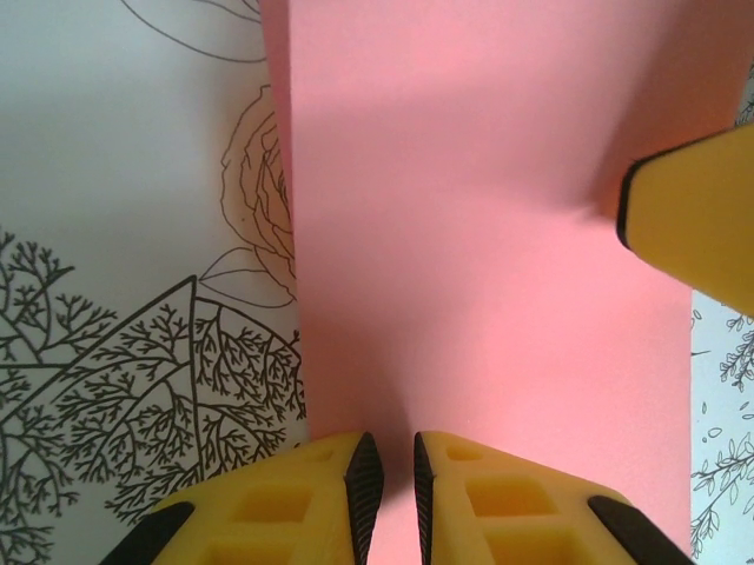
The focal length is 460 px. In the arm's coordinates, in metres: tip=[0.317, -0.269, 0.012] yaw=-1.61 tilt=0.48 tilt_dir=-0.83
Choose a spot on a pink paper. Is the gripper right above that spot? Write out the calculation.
Pink paper: pixel (471, 236)
Going straight down, the gripper lands at: (389, 451)
Error right in the image ≈ 0.016 m
Error up in the image ≈ 0.043 m
Image right, in the arm's axes = (cos(yaw), sin(yaw)) = (cos(-1.61), sin(-1.61)) = (-0.039, -0.999)
Image up, in the arm's axes = (-sin(yaw), cos(yaw)) = (0.999, -0.039)
Move = error right · image right + error up · image up = 0.016 · (-0.039, -0.999) + 0.043 · (0.999, -0.039) = (0.042, -0.018) m
New position = tip + move = (0.317, -0.269) + (0.042, -0.018) = (0.359, -0.287) m
Length of the move = √(0.042² + (-0.018)²) = 0.046 m
Lined up (within 0.02 m)? 0.046 ≥ 0.02, so no
